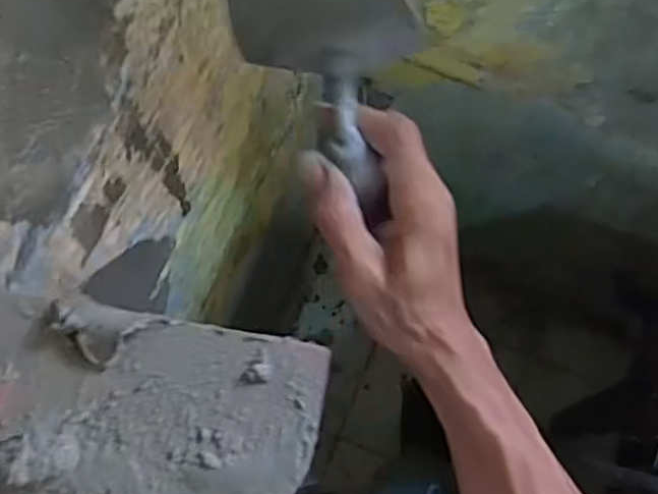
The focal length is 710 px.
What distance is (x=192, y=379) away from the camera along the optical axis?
288 mm

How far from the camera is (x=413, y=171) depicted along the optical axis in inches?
14.84

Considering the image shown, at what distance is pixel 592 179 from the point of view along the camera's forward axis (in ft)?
3.269

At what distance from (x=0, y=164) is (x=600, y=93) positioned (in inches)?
26.23

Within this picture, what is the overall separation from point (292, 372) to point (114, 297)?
13.40 inches

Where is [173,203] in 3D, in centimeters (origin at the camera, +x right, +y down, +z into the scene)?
(-13.8, -4.1, 64.3)

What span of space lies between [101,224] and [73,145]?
0.092 meters

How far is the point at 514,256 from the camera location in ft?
4.330

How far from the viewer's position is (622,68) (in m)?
0.756

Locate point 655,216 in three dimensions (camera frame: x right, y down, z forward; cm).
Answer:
(48.0, -4.6, 101.4)

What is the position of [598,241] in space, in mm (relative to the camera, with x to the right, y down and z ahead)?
(457, -10, 1174)

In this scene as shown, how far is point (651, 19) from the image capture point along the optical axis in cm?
66.7

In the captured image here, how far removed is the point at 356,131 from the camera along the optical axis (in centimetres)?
37.8

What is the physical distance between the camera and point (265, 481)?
286 millimetres

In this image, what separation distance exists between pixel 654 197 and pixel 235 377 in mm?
864

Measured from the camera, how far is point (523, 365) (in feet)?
4.568

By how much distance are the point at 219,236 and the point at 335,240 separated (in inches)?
17.85

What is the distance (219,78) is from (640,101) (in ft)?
1.574
